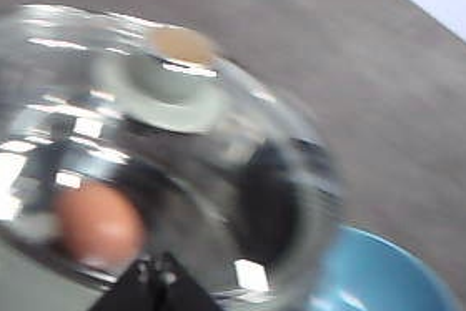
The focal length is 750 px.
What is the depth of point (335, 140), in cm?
74.3
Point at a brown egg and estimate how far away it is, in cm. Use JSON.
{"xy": [100, 220], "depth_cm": 42.6}
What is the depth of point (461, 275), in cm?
63.1
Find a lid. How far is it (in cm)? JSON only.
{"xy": [52, 142], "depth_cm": 49.7}
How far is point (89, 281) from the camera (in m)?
0.312
